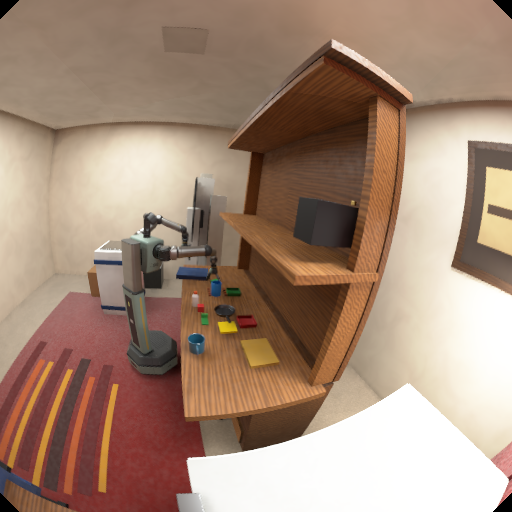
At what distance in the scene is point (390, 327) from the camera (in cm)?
172.0

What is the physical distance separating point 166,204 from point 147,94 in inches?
78.54

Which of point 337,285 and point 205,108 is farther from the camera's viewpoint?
point 205,108

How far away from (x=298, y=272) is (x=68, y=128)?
4.79 m

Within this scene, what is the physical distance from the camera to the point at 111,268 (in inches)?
89.37

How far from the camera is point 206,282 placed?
7.001ft

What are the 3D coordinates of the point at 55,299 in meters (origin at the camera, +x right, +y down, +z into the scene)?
(-3.325, 0.721, 2.298)

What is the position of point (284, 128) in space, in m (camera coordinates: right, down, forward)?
(0.202, -0.904, 1.292)

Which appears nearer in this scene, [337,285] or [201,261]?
[337,285]

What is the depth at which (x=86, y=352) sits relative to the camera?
5.404ft

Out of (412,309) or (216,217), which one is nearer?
(412,309)

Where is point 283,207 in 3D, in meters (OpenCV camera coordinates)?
(0.238, -0.420, 1.776)

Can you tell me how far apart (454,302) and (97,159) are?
17.151 feet

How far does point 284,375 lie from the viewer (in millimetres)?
1060

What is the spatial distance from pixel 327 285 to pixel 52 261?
16.415 feet

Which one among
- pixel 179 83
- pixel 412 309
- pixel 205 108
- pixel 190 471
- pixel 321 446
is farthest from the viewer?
pixel 205 108

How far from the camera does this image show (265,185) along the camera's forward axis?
221.1cm

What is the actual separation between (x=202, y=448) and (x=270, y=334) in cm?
109.0

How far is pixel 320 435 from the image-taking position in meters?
0.58

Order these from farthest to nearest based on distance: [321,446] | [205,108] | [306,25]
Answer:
[205,108] → [306,25] → [321,446]

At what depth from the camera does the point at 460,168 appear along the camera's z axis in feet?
3.29

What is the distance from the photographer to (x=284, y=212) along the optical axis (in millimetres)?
1756

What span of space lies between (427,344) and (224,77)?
317.0 centimetres
